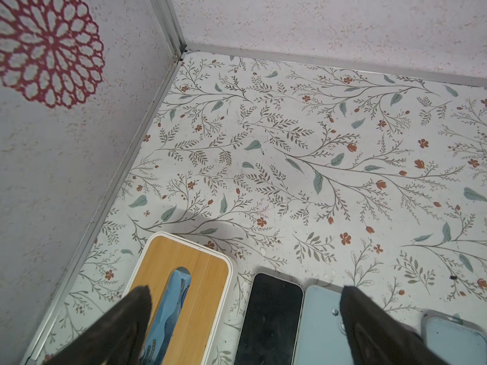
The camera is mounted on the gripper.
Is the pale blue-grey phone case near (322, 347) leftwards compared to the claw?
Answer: No.
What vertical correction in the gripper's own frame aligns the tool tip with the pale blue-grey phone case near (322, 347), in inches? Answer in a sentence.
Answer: The gripper's vertical error to the pale blue-grey phone case near (322, 347), expressed in its own frame, is 8.0 in down.
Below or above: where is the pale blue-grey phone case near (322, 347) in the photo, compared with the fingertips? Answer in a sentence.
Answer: In the photo, the pale blue-grey phone case near (322, 347) is below the fingertips.
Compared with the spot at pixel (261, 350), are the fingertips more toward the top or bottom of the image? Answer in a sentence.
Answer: The fingertips are closer to the top edge than the spot at pixel (261, 350).
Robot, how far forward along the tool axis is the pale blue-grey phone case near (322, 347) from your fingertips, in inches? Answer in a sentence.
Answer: Only counting the approach direction, the pale blue-grey phone case near (322, 347) is forward of the fingertip plane by 3.1 in.
